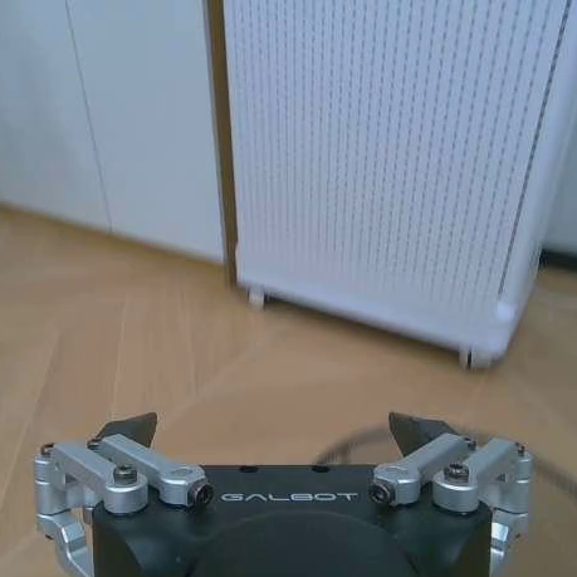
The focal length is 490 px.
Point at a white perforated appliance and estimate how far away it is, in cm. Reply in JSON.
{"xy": [401, 126], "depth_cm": 74.9}
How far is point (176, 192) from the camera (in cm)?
114.7
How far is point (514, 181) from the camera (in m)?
0.69
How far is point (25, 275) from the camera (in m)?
1.33
